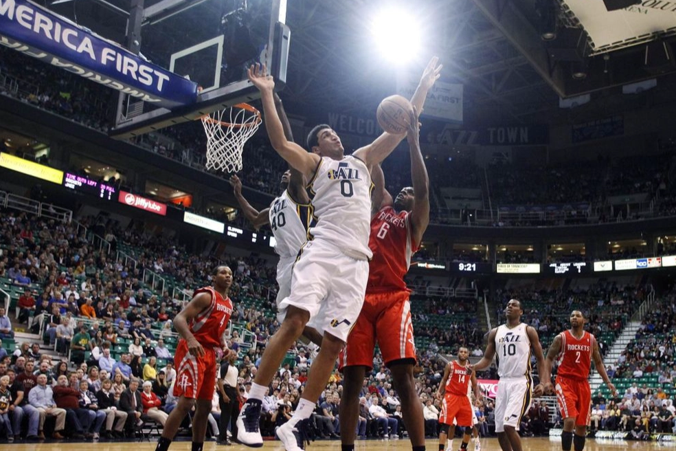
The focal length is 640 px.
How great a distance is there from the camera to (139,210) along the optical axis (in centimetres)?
2587

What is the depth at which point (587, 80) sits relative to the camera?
11.7 meters

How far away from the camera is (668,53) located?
10.8 m

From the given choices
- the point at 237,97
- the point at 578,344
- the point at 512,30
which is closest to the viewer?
the point at 237,97

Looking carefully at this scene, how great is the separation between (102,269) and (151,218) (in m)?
8.63

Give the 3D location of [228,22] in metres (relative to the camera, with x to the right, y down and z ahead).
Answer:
(-1.20, -2.23, 6.99)

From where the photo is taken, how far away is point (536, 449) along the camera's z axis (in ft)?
40.0

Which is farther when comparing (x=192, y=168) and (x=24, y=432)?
(x=192, y=168)

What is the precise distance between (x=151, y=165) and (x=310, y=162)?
987 inches

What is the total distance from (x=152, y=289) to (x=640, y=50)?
16.2m

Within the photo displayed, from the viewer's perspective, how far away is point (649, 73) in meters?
11.3

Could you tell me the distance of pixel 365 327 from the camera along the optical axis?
15.0ft

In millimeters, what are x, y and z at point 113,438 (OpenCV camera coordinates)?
(-3767, 3571, 10709)

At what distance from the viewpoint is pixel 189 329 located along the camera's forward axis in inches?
210

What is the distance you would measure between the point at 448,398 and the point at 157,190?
22469 millimetres

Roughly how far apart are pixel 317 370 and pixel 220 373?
666 cm

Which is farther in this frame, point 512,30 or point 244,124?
point 512,30

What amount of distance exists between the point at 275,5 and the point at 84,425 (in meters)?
7.57

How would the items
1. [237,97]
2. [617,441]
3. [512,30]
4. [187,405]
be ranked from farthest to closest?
[617,441]
[512,30]
[237,97]
[187,405]

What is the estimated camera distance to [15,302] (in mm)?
15502

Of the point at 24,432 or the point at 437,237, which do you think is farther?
the point at 437,237

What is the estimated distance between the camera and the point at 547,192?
37.0 meters

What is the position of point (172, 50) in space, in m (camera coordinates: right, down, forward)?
(-2.17, -2.29, 8.33)
